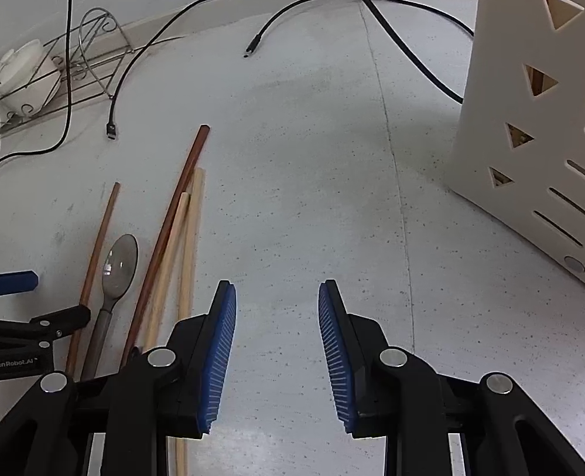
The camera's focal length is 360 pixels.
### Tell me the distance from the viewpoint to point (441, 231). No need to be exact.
0.21 m

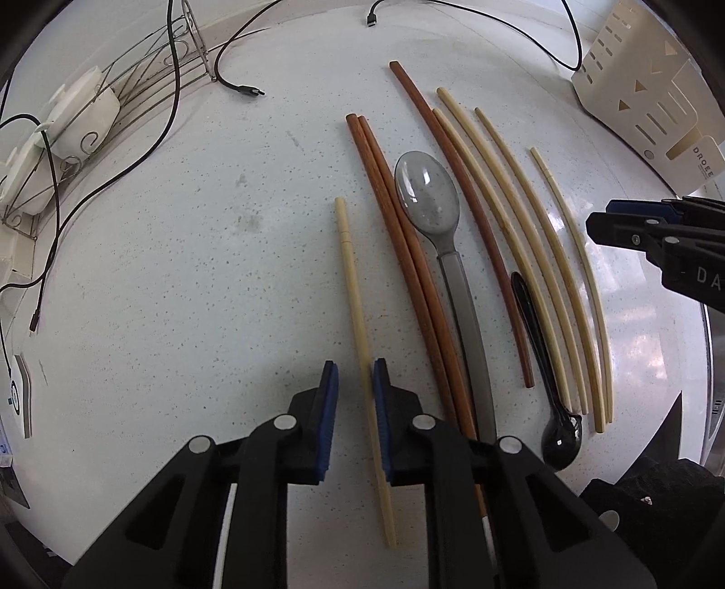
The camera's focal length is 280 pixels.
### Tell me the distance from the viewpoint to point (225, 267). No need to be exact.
0.14 m

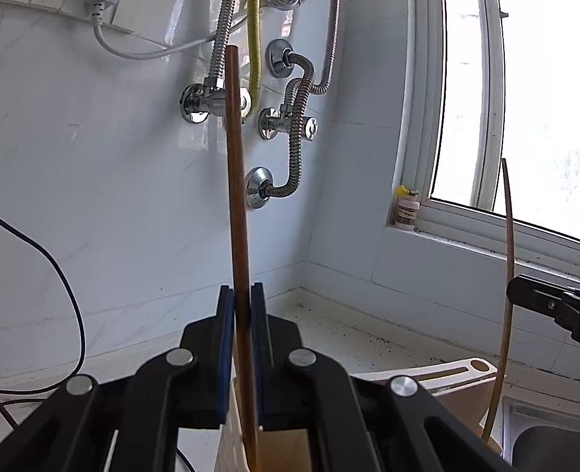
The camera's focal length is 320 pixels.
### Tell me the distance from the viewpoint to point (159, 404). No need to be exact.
0.06 m

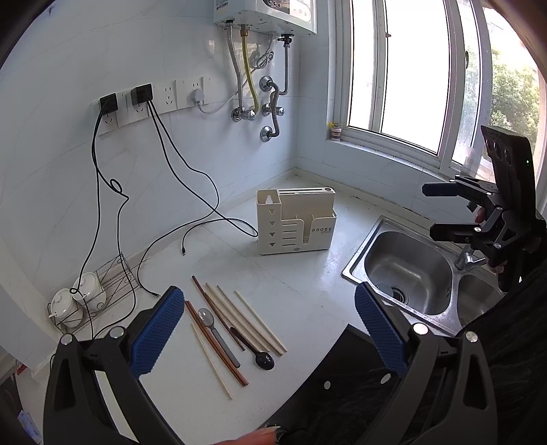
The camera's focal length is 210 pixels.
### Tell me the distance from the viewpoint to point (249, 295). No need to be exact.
0.49 m

